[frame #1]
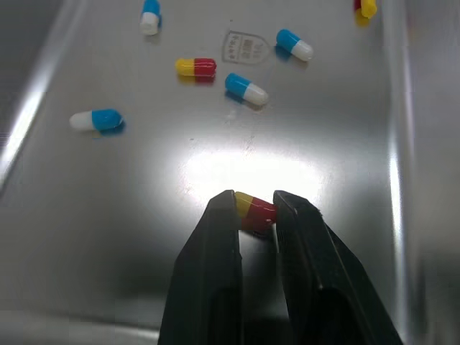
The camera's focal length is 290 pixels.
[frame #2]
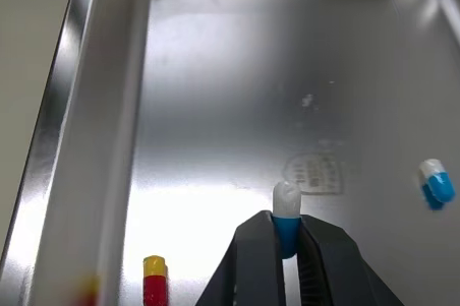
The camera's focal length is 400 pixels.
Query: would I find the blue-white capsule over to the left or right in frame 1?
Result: left
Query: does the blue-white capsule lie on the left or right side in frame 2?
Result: right
